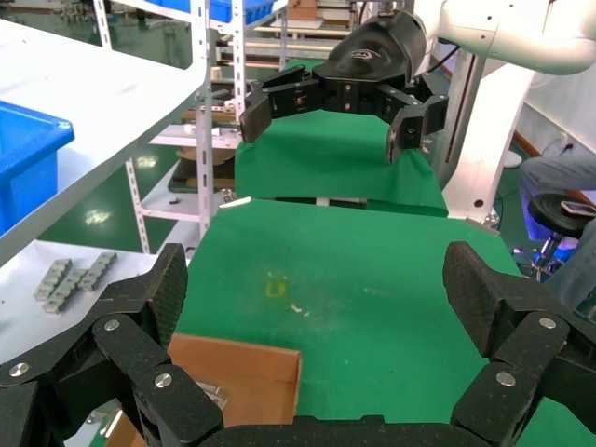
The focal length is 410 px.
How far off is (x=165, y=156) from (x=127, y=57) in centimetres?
224.8

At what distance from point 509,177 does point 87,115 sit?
323.5cm

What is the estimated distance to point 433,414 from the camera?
0.51m

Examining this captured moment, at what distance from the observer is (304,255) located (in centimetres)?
73.8

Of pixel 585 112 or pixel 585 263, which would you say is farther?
pixel 585 112

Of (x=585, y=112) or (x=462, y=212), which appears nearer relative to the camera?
(x=462, y=212)

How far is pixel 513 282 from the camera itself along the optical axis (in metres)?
0.13

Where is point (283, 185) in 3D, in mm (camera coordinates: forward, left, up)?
(1410, 51, 131)

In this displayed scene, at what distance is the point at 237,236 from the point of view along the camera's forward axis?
0.78 meters

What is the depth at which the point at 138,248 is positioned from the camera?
207.5cm

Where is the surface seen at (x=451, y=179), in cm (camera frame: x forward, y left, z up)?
(190.1, -70.9, 20.5)

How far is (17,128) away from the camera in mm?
331

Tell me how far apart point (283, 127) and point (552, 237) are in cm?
147.1

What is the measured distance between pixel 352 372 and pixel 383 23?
42.1 centimetres

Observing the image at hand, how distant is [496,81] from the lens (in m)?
1.64

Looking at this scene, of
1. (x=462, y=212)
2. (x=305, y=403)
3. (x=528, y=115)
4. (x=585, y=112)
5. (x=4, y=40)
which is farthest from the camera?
(x=528, y=115)

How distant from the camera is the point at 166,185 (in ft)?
6.28

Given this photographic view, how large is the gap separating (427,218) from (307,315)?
15.32 inches

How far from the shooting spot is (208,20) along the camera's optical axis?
2.180ft

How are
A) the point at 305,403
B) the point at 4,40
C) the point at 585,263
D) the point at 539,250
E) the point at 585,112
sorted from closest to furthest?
the point at 305,403 → the point at 4,40 → the point at 585,263 → the point at 539,250 → the point at 585,112

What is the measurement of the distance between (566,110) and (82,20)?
552.6 centimetres

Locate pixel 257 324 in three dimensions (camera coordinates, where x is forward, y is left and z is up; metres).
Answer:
(0.599, 0.061, -0.150)
